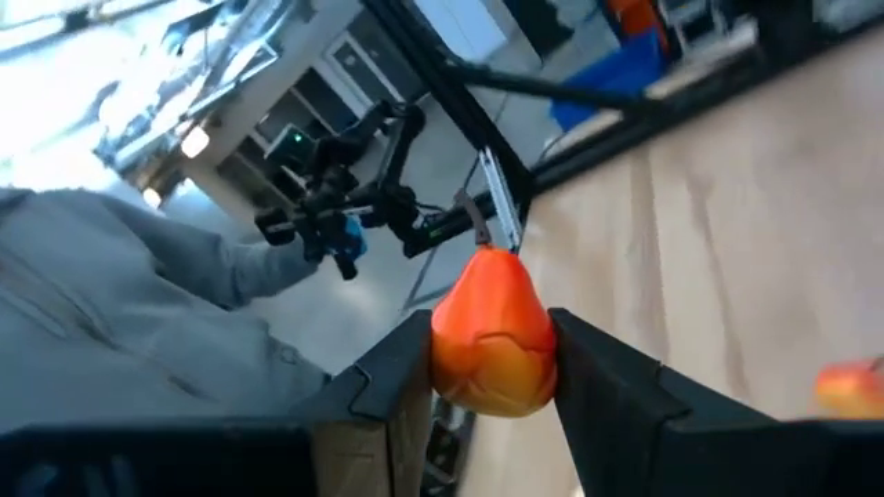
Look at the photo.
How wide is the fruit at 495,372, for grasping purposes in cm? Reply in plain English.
The real width of the fruit at 495,372 is roughly 2.5 cm.
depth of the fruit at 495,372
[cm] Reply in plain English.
The fruit at 495,372 sits 8.5 cm from the camera.
